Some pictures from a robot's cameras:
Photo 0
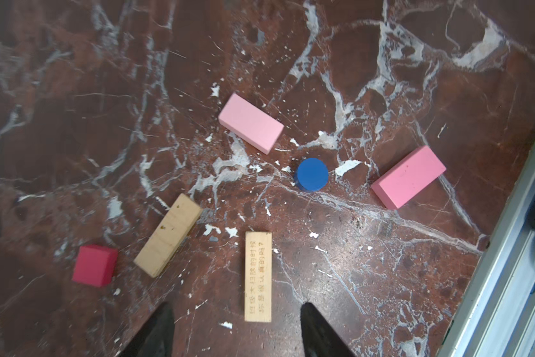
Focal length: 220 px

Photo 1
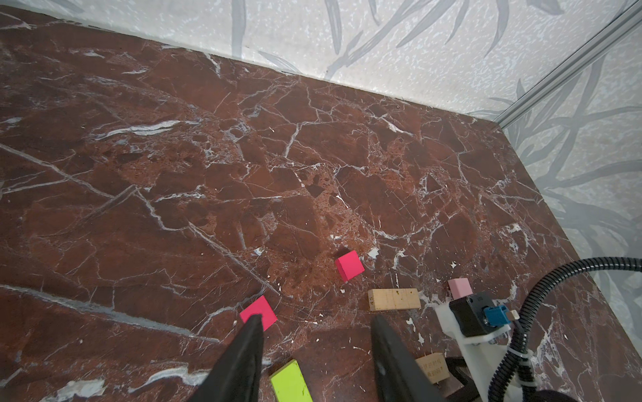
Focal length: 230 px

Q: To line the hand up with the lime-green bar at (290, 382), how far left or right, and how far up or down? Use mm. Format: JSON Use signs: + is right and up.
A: {"right_mm": -29, "up_mm": -173}
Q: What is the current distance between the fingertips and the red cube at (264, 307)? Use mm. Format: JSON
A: {"estimate_mm": 182}
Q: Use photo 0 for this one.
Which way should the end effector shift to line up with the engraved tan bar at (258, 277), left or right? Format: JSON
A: {"estimate": "right"}
